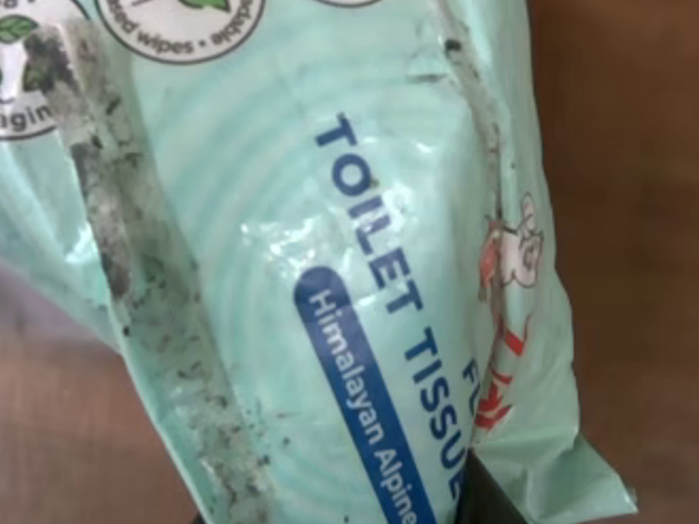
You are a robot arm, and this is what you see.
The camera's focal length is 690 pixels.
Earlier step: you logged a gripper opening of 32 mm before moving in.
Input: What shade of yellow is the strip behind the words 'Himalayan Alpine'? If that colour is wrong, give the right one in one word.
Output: Blue
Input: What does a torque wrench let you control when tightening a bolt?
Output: How much torque is applied
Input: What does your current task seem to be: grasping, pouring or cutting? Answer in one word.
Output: Grasping
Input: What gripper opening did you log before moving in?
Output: The gripper opening I logged was 32 mm.
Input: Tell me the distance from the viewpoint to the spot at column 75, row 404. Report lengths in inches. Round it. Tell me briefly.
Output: Its depth is about 6 in.
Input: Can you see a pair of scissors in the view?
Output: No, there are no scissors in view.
